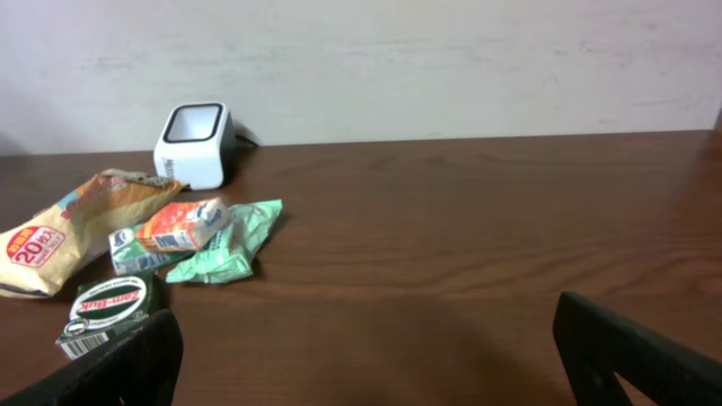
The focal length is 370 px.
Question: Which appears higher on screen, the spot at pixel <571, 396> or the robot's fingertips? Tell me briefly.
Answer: The robot's fingertips are higher in the picture.

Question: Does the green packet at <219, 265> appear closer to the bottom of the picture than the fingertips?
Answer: No.

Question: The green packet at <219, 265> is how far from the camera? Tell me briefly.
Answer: About 325 millimetres from the camera.

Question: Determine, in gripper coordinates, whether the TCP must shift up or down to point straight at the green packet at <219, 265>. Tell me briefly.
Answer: Go down.

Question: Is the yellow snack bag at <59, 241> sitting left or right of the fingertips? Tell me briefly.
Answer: Looks like left.

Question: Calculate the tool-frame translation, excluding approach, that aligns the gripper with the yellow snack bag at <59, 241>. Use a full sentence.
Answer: It's 268 millimetres left and 96 millimetres down in the gripper's frame.

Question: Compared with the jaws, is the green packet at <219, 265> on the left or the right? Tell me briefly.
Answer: It's left for the green packet at <219, 265>.

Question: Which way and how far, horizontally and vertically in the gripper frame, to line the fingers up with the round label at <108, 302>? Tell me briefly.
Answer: Shift 207 millimetres left and 130 millimetres down.

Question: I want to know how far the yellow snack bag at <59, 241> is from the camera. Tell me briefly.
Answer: Around 324 millimetres.

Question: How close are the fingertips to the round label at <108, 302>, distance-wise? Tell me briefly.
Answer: Around 294 millimetres, I'd say.

